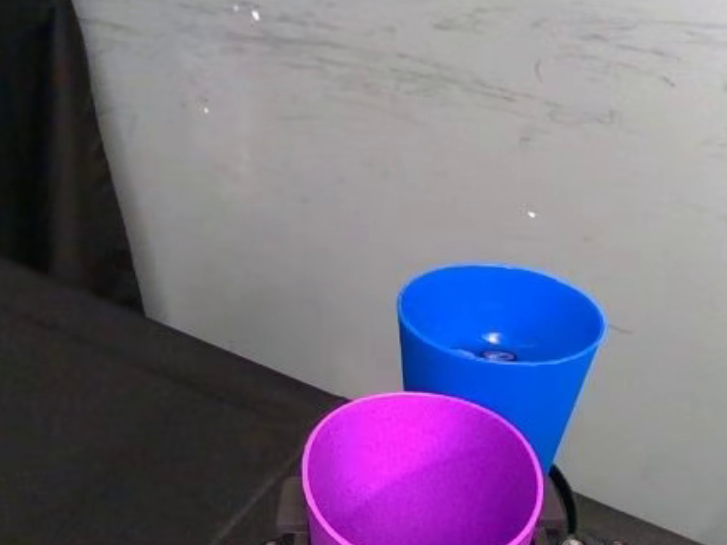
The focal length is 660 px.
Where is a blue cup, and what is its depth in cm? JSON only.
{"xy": [505, 338], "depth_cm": 23.6}
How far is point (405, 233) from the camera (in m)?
0.685
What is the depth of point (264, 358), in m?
0.907
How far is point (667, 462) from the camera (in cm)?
63.2
